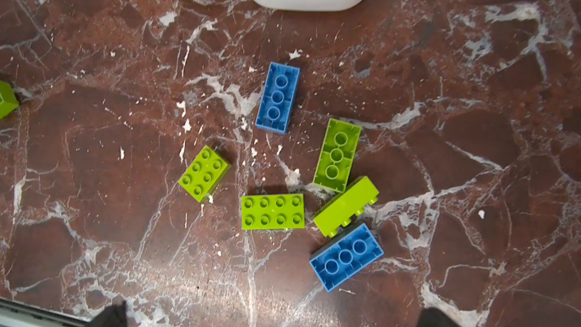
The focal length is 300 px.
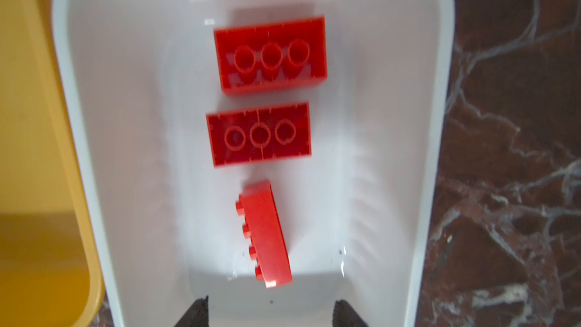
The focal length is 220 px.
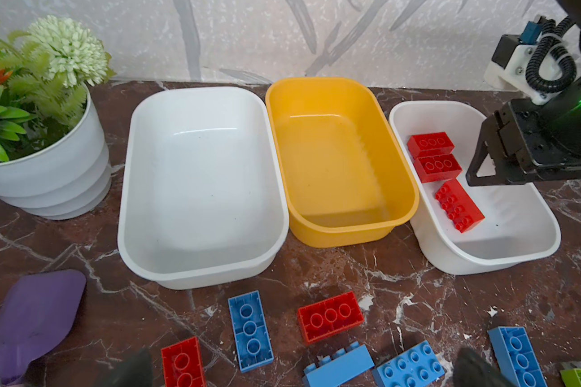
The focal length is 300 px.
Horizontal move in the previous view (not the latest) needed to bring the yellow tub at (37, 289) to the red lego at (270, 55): right.
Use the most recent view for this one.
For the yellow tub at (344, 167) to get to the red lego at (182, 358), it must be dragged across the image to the left.
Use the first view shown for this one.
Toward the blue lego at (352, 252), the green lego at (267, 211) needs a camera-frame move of 85 mm right, 37 mm down and 4 mm back.
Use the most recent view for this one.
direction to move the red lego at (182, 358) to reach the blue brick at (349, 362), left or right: right
